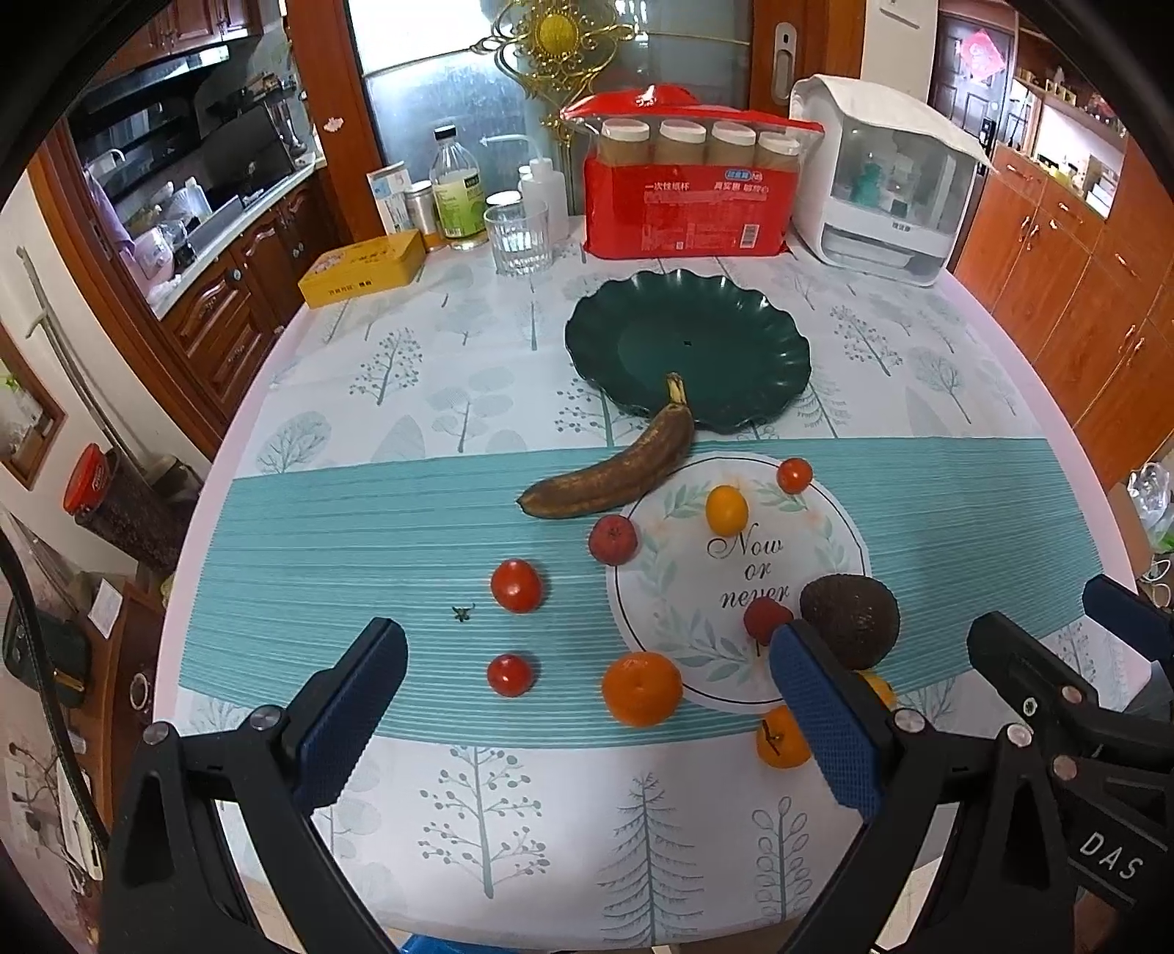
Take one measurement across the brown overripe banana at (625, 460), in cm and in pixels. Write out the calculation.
Real size ≈ 13.1 cm
Edge pixels: (553, 519), (690, 408)
Size in the image = √((690 - 553)² + (519 - 408)²) = 176 px
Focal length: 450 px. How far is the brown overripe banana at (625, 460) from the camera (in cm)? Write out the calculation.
Distance = focal length · real size / size in the image = 450 · 13.1 / 176 = 33.5 cm
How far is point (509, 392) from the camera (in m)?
0.412
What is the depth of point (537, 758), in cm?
24.6
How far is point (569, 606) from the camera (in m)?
0.301
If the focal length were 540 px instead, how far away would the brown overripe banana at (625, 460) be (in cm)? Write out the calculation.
Distance = focal length · real size / size in the image = 540 · 13.1 / 176 = 40.2 cm
